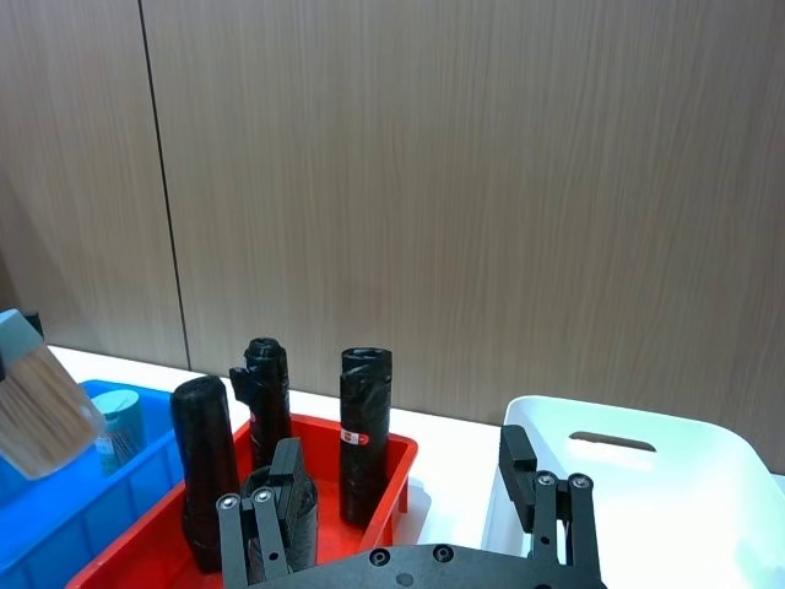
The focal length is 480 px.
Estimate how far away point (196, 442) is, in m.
0.362
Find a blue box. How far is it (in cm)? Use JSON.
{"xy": [61, 518], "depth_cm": 36.3}
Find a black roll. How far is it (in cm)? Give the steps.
Location: (198, 404)
Opposite edges: (185, 477), (236, 471)
Size in pixels = sqrt((236 - 185)**2 + (477 - 471)**2) = 51 px
Physical size ~ 3.8 cm
Depth = focal length * physical size / size in pixels = 480 * 3.8 / 51 = 35.8 cm
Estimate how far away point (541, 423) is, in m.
0.458
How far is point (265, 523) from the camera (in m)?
0.128
